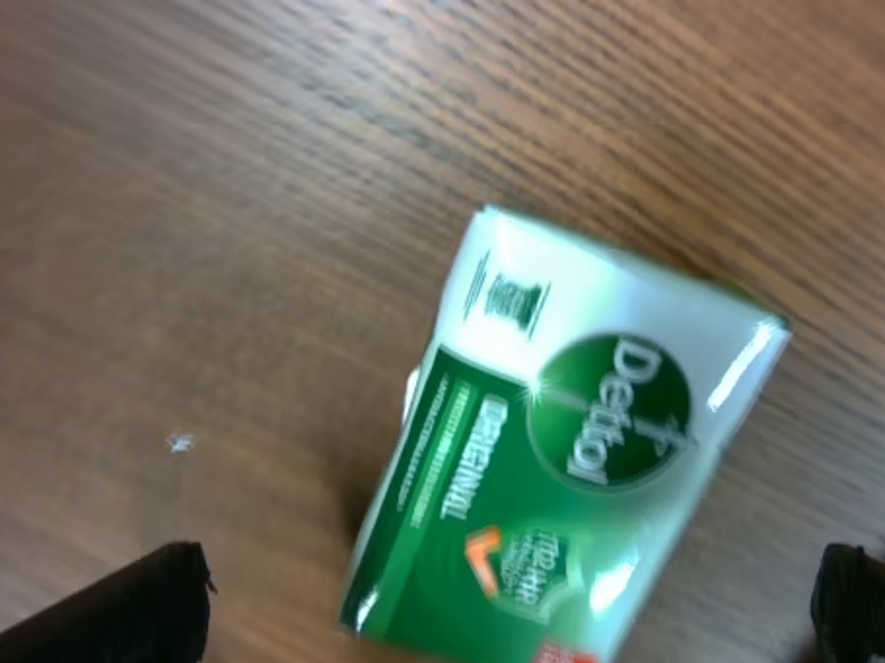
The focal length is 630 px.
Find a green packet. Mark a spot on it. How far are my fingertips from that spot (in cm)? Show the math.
Where the fingertips would meet: pixel (507, 574), depth: about 9.5 cm
Green packet: pixel (598, 362), depth: about 10.8 cm
Ahead = object depth - fingertip depth = 10.8 - 9.5 = 1.3 cm
Right of the fingertips: about 1.5 cm
Down from the fingertips: about -3.2 cm
Distance = sqrt(ahead^2 + right^2 + down^2) = sqrt(1.3^2 + 1.5^2 + (-3.2)^2) = 3.8 cm
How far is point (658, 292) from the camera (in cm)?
10.5
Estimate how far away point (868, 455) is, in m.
0.143
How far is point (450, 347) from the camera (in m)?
0.110
